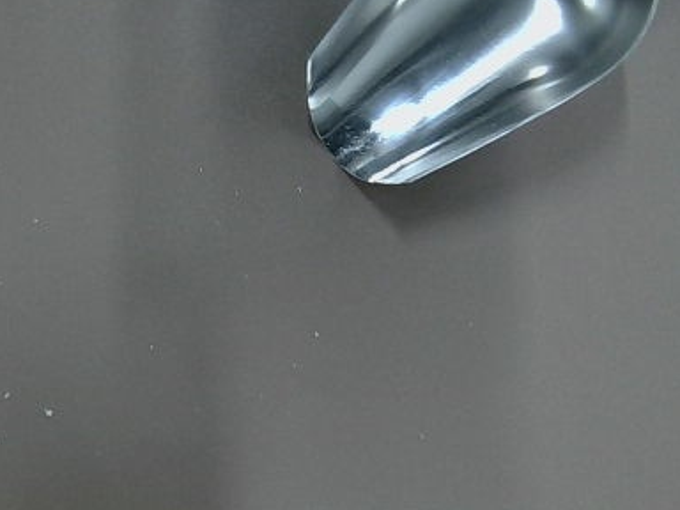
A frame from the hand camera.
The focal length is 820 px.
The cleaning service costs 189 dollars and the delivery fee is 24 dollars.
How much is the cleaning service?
The cleaning service costs 189 dollars.

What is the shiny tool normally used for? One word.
Scooping

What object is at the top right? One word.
Scoop

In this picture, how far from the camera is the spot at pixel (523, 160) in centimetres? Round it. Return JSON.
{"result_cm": 36}

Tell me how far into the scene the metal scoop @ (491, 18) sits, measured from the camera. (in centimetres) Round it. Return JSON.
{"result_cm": 34}

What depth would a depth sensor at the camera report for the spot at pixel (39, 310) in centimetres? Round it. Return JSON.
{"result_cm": 34}

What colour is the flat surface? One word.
Grey

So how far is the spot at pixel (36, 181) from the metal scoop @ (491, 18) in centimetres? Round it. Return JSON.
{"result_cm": 20}

